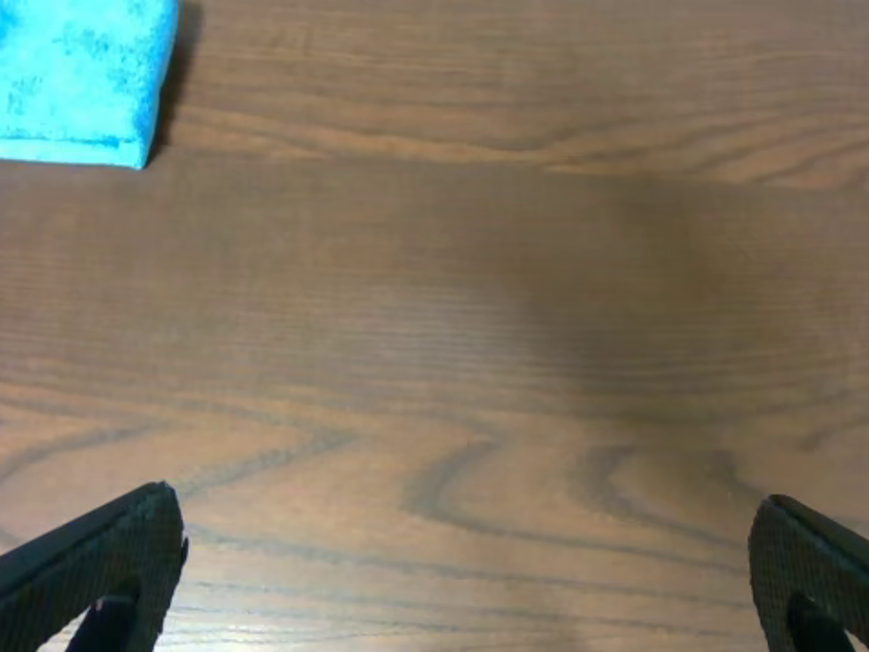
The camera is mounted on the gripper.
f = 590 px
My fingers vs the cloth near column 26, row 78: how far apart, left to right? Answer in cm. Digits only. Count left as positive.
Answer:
+26.3
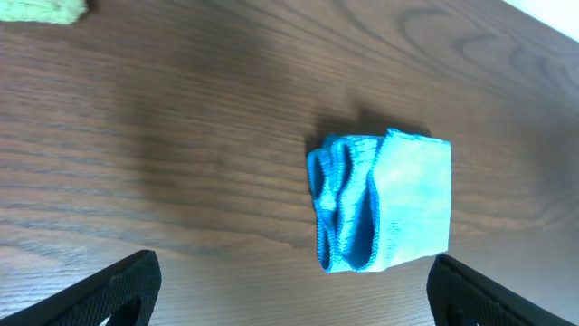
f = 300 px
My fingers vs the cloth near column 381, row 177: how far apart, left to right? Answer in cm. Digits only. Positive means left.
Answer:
-7.5
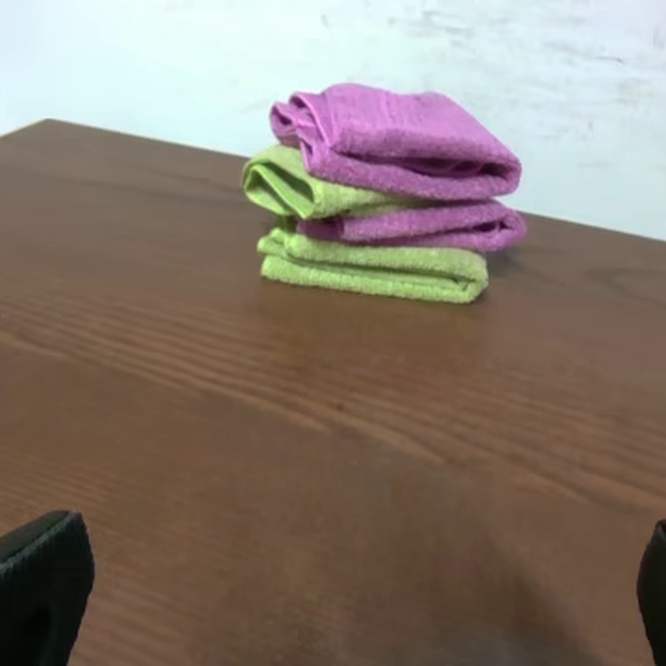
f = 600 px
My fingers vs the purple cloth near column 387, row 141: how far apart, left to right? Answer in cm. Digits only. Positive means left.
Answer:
-1.5
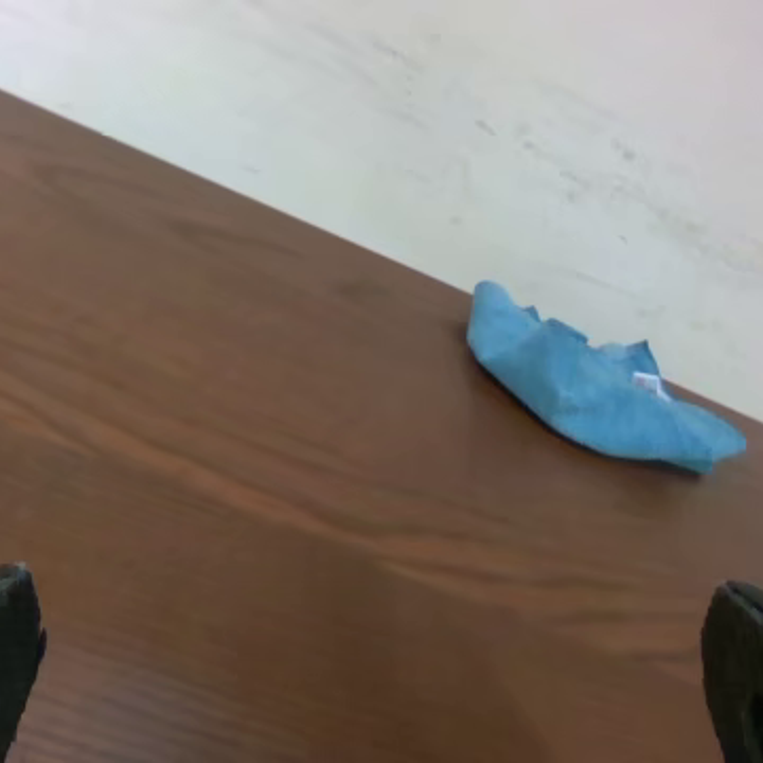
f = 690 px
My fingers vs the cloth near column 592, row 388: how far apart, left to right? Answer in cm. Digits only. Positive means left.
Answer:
-15.3
